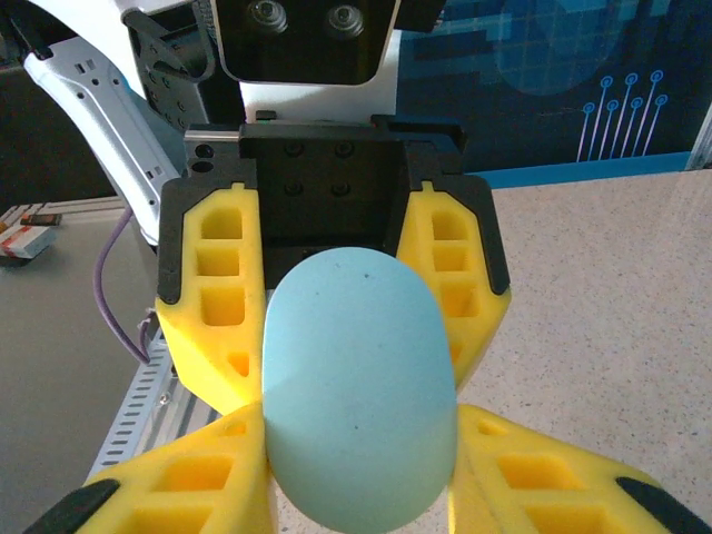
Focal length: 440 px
Estimate the true distance between the surface at (654, 258) and the surface at (85, 416).
(1) 28.4 in (2) 128.4 in (3) 47.0 in (4) 77.7 in

1

Which is closer to where the photo was taken from, the surface at (265, 157) or the surface at (85, 416)?
(1) the surface at (265, 157) (2) the surface at (85, 416)

1

Given the surface at (454, 20) and the surface at (69, 149), return the one closer to the camera.
(1) the surface at (454, 20) (2) the surface at (69, 149)

1

Is distance camera to the surface at (356, 146) smaller than 4 in?
(1) No (2) Yes

1

I want to know how far the surface at (674, 59) is from the camera.
(1) 25.6 in (2) 51.4 in

1

What's the camera depth reading for the surface at (654, 258)?
(1) 6.8 in (2) 12.2 in (3) 39.3 in (4) 21.9 in

4

